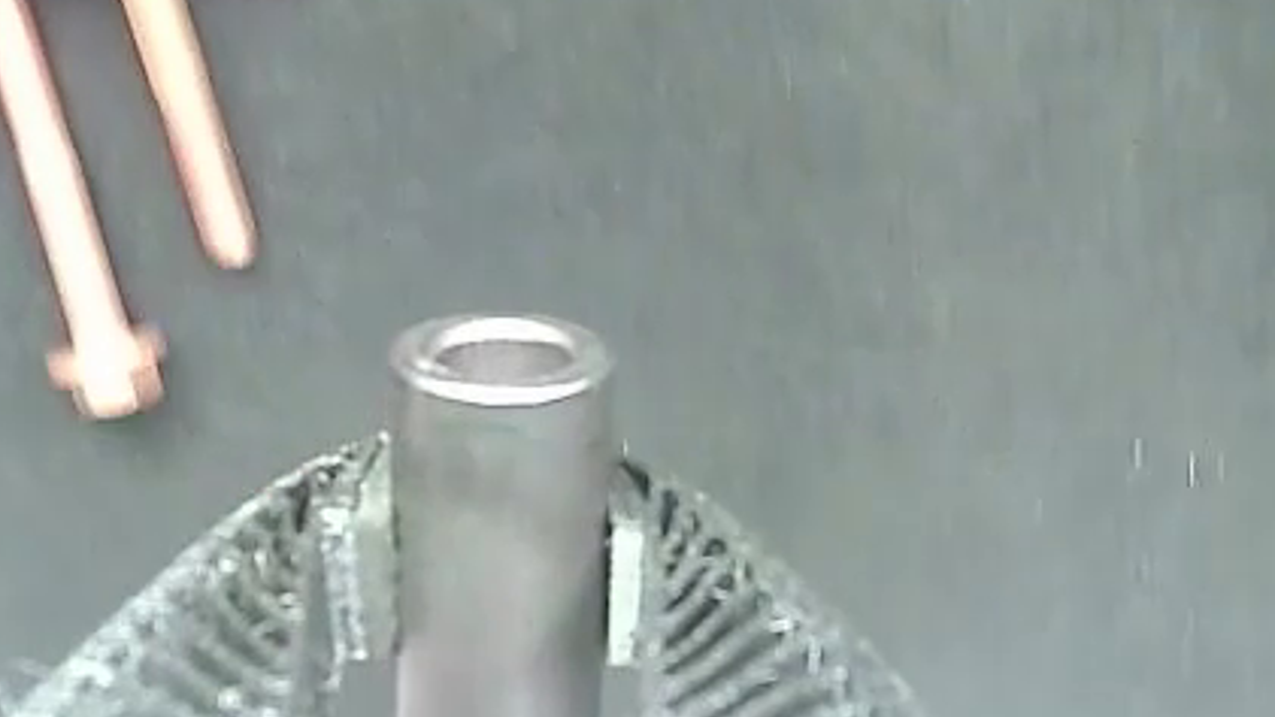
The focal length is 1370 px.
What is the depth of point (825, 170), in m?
0.246
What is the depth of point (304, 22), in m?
0.245
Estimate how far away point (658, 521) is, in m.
0.120
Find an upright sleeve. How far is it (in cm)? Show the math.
Pixel: (501, 630)
Endpoints: (399, 549), (611, 545)
Size in the image = sqrt((611 - 399)**2 + (549 - 545)**2) = 212 px
True size ~ 1.8 cm
Distance = focal length * true size / size in the image = 1370 * 1.8 / 212 = 11.6 cm
